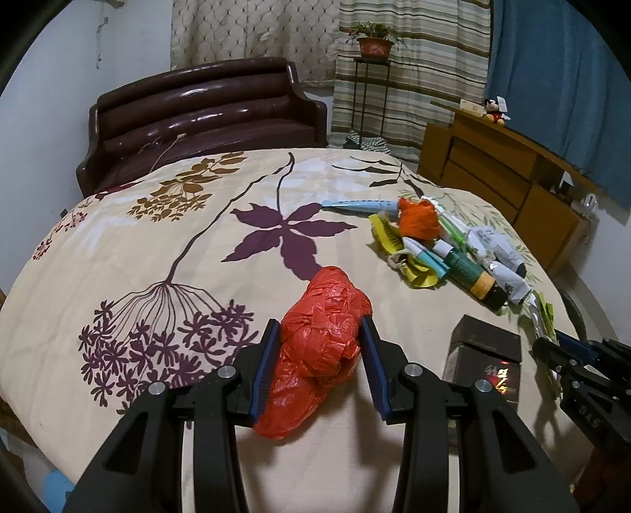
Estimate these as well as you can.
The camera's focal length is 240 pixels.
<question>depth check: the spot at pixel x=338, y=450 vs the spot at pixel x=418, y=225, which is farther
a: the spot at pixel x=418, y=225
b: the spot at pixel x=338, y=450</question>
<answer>a</answer>
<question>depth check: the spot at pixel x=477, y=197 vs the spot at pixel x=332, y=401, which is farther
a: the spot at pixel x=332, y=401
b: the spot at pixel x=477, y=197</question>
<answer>b</answer>
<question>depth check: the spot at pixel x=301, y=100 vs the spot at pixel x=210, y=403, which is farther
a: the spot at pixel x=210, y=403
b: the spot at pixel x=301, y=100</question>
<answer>b</answer>
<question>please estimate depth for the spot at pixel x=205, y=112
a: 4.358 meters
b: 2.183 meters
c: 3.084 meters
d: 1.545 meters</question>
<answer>d</answer>
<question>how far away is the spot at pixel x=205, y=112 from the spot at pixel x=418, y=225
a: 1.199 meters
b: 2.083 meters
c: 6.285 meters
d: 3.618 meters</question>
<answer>b</answer>
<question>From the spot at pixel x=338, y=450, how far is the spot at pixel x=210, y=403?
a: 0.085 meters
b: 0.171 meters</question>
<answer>a</answer>
